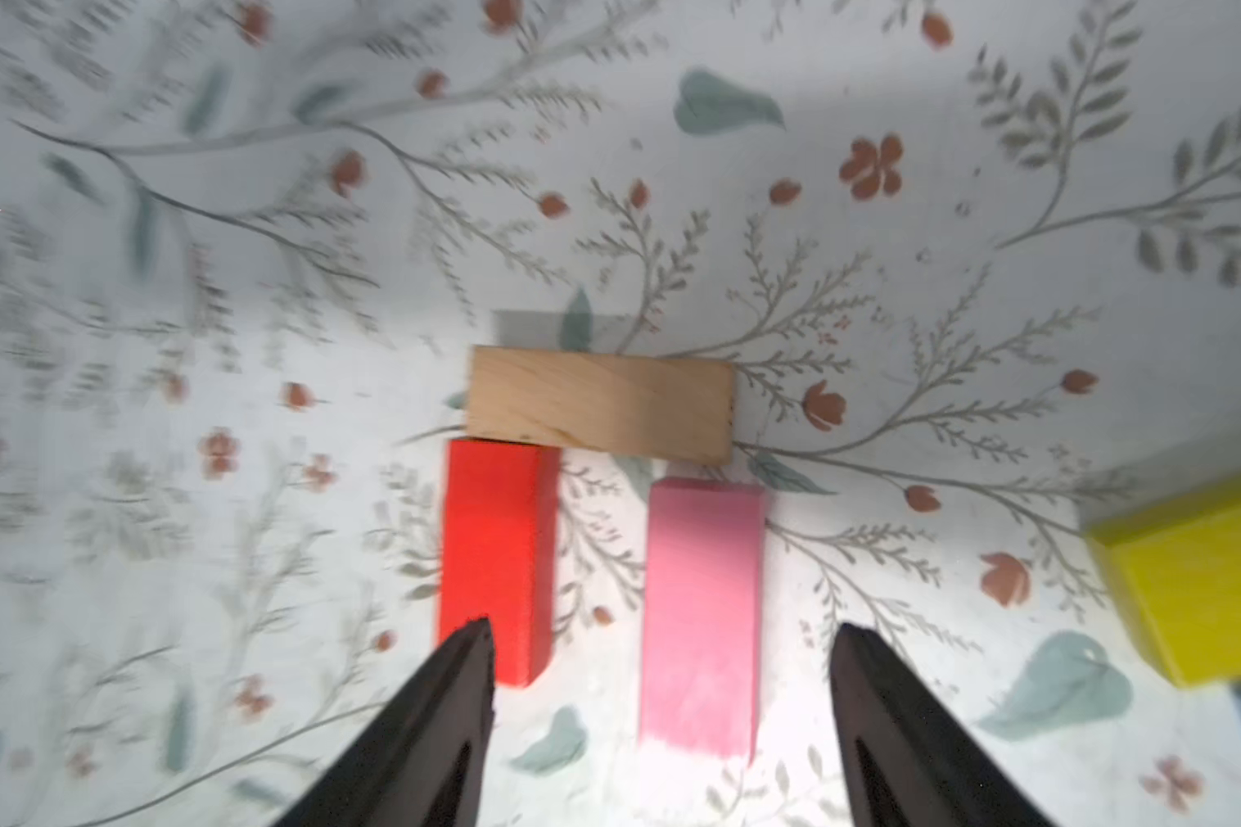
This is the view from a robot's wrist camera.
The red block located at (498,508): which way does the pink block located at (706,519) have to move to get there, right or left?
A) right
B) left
B
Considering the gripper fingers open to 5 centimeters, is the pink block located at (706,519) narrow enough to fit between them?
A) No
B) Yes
B
